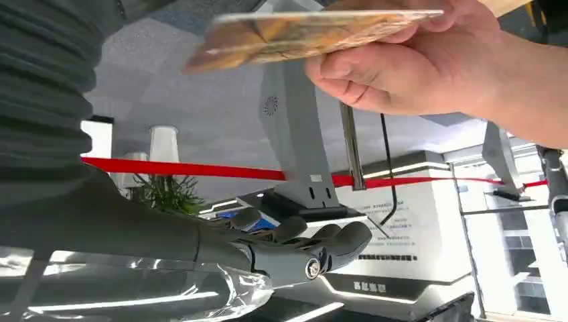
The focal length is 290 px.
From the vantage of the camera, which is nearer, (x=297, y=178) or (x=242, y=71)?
(x=297, y=178)

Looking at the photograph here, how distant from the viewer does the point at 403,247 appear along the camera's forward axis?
455.8cm

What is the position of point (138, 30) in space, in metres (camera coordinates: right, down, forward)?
(-0.750, -0.683, 1.482)

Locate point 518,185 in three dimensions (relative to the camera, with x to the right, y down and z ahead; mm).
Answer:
(2192, 211, 2691)

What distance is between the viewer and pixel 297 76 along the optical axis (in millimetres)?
1272

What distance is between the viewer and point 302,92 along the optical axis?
1.271 m

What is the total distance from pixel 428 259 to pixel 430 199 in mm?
902

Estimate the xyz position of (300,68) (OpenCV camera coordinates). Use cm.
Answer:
(7.1, -42.4, 129.6)

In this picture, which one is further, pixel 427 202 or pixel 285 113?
pixel 427 202

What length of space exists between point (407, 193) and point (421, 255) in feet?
3.145

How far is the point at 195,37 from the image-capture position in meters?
1.587

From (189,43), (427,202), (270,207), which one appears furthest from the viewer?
(427,202)

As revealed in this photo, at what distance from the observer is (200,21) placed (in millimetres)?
1466

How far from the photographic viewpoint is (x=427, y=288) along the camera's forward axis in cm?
425.4

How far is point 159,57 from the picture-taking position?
1726 millimetres

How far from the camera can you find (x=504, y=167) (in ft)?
9.070

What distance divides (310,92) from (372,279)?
14.525 ft

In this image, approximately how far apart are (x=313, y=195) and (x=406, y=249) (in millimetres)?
4033

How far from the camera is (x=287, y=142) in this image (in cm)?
116.9

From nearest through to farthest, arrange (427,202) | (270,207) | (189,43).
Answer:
1. (270,207)
2. (189,43)
3. (427,202)

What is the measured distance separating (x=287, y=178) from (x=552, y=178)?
4.215ft

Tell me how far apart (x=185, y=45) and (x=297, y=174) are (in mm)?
1071
